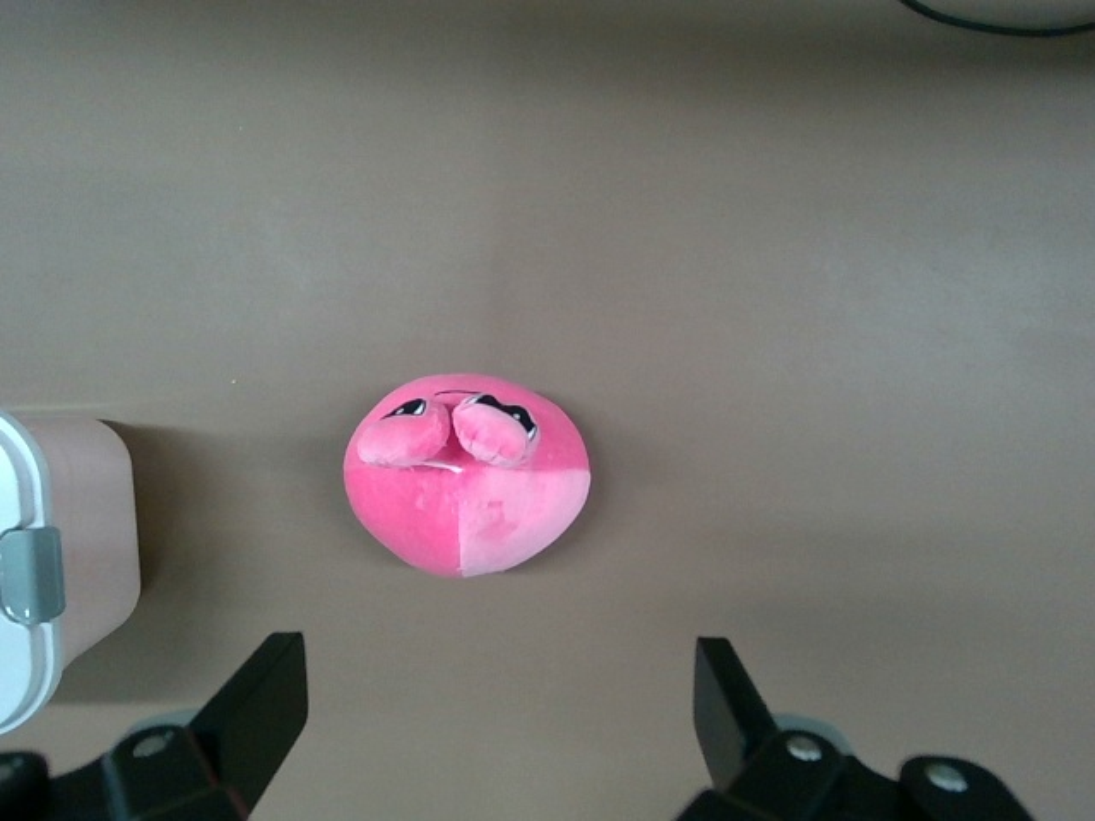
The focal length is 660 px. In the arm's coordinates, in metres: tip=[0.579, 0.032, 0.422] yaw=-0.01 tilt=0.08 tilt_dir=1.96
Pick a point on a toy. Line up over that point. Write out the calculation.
Toy: at (466, 471)
Spot straight below the gripper: (546, 477)
Offset right in the picture ≈ -0.052 m
Offset up in the picture ≈ 0.009 m
Picture right, in the arm's axes = (cos(yaw), sin(yaw)) = (cos(-0.01), sin(-0.01)) = (1.000, -0.010)
Picture up, in the arm's axes = (-sin(yaw), cos(yaw)) = (0.010, 1.000)
Move = offset right × picture right + offset up × picture up = -0.052 × (1.000, -0.010) + 0.009 × (0.010, 1.000) = (-0.052, 0.010) m
Target = tip + move = (0.579, 0.032) + (-0.052, 0.010) = (0.527, 0.042) m
Distance to move = √((-0.052)² + 0.010²) = 0.053 m
Lined up to begin with (within 0.02 m)? 0.053 ≥ 0.02, so no
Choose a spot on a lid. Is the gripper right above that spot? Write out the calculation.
Lid: at (31, 582)
Spot straight below the gripper: (546, 477)
Offset right in the picture ≈ -0.335 m
Offset up in the picture ≈ -0.059 m
Picture right, in the arm's axes = (cos(yaw), sin(yaw)) = (cos(-0.01), sin(-0.01)) = (1.000, -0.010)
Picture up, in the arm's axes = (-sin(yaw), cos(yaw)) = (0.010, 1.000)
Move = offset right × picture right + offset up × picture up = -0.335 × (1.000, -0.010) + (-0.059) × (0.010, 1.000) = (-0.336, -0.056) m
Target = tip + move = (0.579, 0.032) + (-0.336, -0.056) = (0.243, -0.024) m
Distance to move = √((-0.336)² + (-0.056)²) = 0.341 m
Lined up (within 0.02 m)? 0.341 ≥ 0.02, so no
